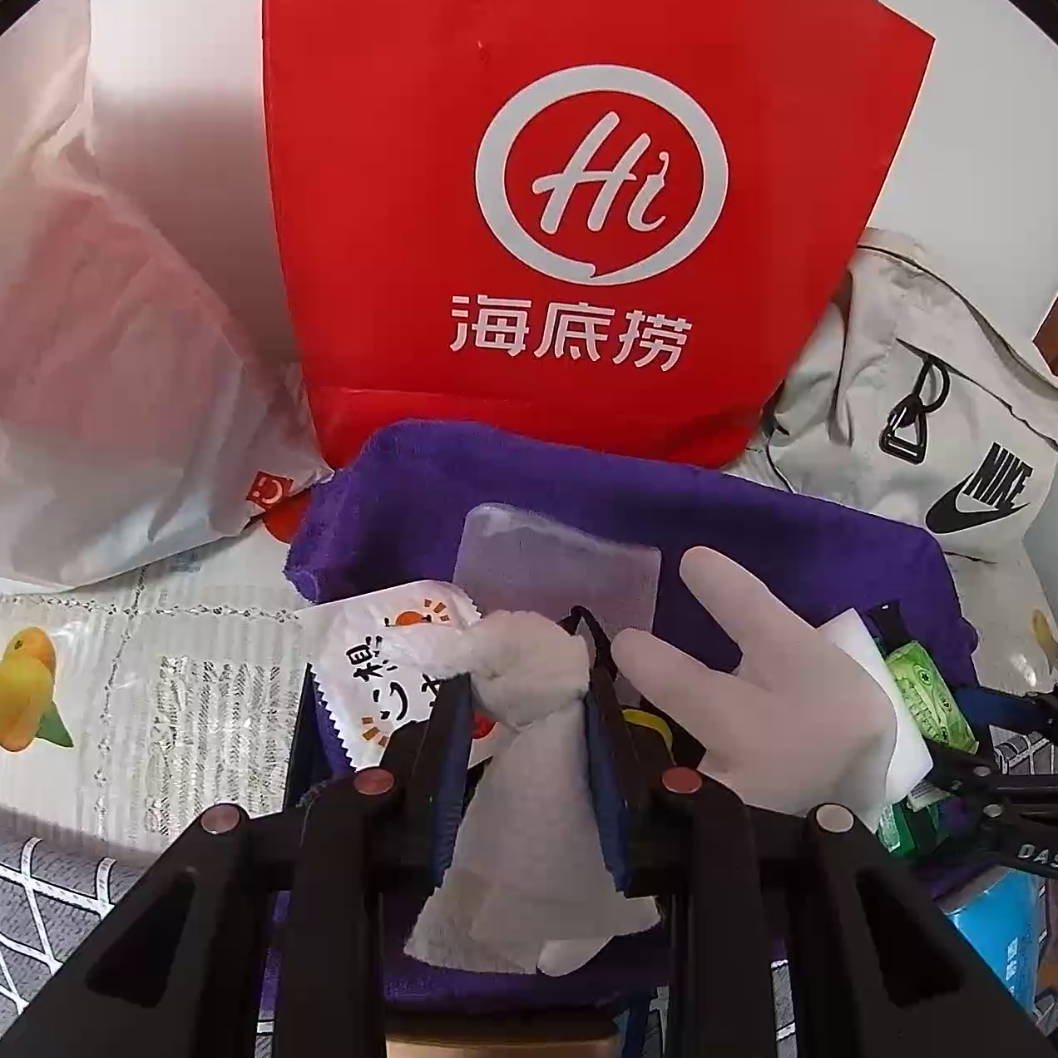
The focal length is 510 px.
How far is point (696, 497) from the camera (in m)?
0.236
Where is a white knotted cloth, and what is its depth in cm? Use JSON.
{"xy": [534, 776], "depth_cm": 10.4}
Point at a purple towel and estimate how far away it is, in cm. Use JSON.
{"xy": [783, 510], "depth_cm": 24.1}
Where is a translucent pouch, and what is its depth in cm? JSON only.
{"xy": [559, 568], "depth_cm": 22.2}
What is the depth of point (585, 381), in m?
0.211
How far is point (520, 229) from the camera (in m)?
0.150
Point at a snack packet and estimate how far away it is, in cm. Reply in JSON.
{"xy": [384, 668], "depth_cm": 14.9}
